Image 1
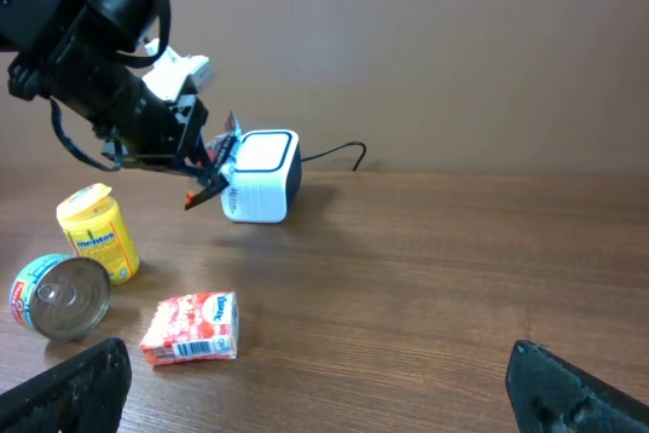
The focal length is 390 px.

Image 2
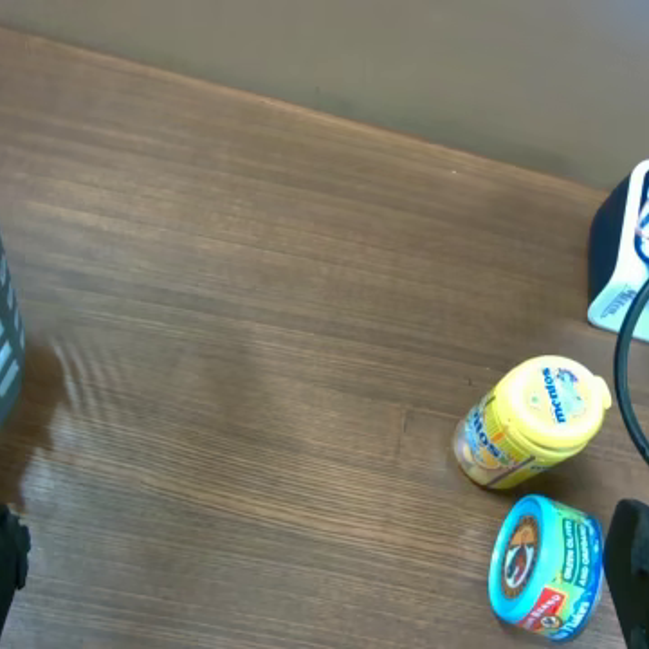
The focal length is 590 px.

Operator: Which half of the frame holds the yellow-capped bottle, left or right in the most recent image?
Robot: Right.
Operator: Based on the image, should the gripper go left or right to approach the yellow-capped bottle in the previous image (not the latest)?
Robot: Left.
